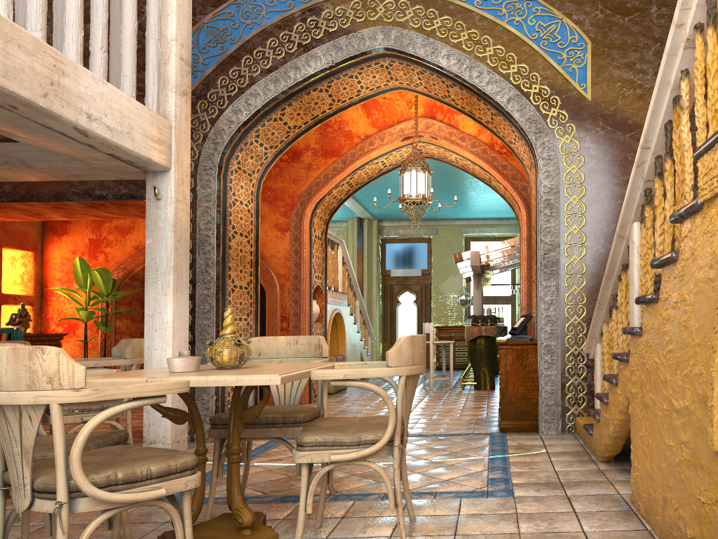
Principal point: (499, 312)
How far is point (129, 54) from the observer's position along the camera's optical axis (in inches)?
164

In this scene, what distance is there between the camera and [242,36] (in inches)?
268

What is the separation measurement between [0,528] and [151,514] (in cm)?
163

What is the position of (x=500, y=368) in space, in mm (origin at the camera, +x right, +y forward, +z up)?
(-12, 6841, -638)

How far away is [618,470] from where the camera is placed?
4.94 meters

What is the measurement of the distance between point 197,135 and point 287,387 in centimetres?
393

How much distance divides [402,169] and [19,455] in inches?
284

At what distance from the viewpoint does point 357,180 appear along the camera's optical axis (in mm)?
10629

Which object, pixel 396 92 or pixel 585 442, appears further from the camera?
pixel 396 92

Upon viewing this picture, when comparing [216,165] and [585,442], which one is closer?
[585,442]

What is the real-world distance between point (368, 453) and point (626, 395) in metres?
1.91

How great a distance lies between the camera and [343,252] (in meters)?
12.6

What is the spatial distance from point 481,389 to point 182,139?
7577mm

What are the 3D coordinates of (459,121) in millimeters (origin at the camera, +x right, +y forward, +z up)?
(-773, 9891, 3165)

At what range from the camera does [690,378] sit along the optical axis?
2818mm

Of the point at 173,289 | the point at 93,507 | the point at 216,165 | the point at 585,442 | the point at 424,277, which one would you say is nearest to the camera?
the point at 93,507

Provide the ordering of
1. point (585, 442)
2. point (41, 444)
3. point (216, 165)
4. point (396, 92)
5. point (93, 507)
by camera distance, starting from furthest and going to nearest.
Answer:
point (396, 92) → point (216, 165) → point (585, 442) → point (41, 444) → point (93, 507)

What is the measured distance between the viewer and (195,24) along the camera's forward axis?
22.2ft

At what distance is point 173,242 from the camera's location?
4623 millimetres

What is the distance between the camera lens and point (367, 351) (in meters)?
15.1

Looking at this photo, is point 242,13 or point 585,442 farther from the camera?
point 242,13

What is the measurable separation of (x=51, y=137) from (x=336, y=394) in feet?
25.9

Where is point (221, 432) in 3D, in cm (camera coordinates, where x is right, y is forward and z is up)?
(-179, 382, -77)
